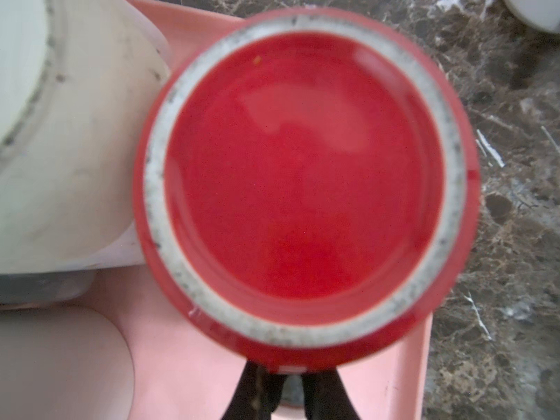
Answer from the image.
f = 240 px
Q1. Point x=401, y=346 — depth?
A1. About 4.9 in.

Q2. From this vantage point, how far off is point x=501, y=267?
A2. It's roughly 5.2 in from the lens.

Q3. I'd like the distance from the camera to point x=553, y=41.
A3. Somewhere near 6.0 in.

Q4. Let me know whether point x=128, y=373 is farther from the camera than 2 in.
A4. Yep

